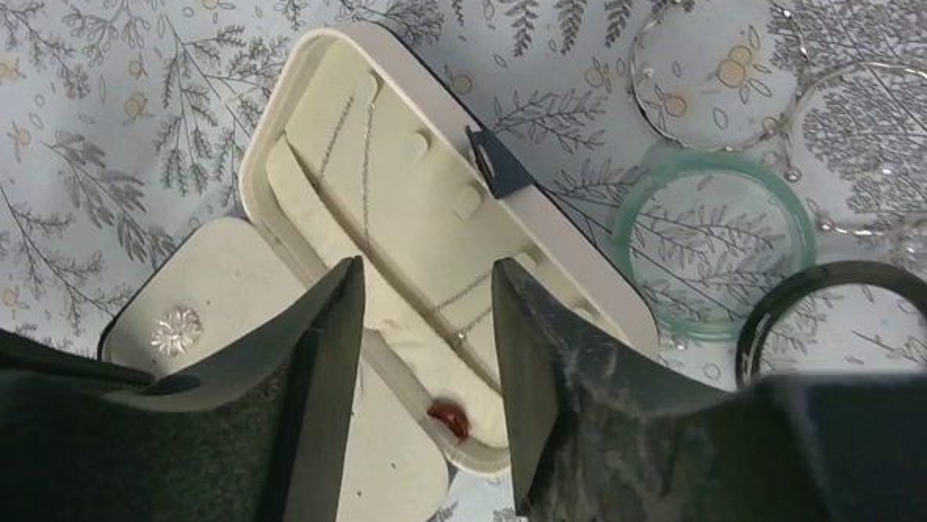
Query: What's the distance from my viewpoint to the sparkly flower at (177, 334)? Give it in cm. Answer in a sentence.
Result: Looking through the camera, the sparkly flower at (177, 334) is about 26.6 cm away.
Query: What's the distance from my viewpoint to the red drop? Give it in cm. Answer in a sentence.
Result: Looking through the camera, the red drop is about 24.3 cm away.
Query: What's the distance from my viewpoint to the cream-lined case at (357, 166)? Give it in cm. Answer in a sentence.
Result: Looking through the camera, the cream-lined case is about 23.1 cm away.
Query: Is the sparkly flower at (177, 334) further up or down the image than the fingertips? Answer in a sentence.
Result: The sparkly flower at (177, 334) is further down in the image.
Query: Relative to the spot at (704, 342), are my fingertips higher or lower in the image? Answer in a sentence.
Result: In the image, the fingertips appear higher than the spot at (704, 342).
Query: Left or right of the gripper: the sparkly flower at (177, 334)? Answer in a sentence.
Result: Compared with the jaws, the sparkly flower at (177, 334) is off to the left.
